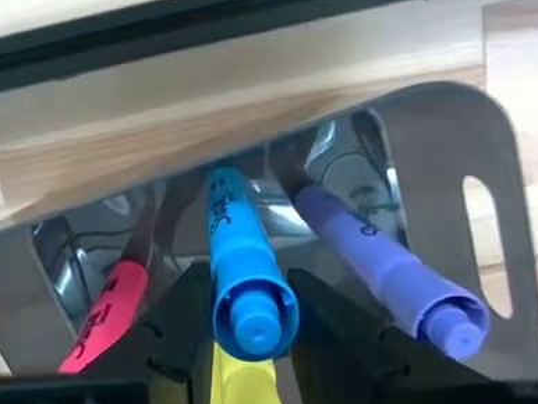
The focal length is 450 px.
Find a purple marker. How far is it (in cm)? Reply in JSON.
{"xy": [441, 314], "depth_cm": 10.3}
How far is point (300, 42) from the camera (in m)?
0.199
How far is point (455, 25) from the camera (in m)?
0.198
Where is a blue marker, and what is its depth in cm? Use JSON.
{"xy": [255, 303], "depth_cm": 8.8}
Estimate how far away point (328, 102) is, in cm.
20.7
